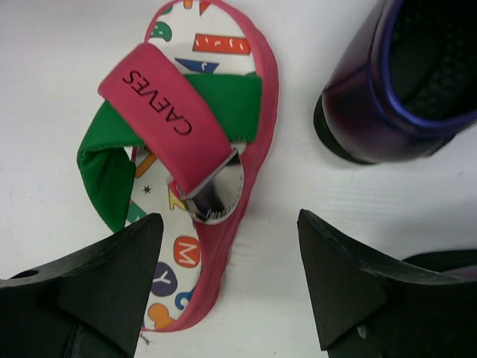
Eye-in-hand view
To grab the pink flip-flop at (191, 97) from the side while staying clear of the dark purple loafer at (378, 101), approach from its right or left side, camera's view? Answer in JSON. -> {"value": "left"}
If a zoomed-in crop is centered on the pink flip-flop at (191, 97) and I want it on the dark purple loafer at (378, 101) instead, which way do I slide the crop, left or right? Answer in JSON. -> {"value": "right"}
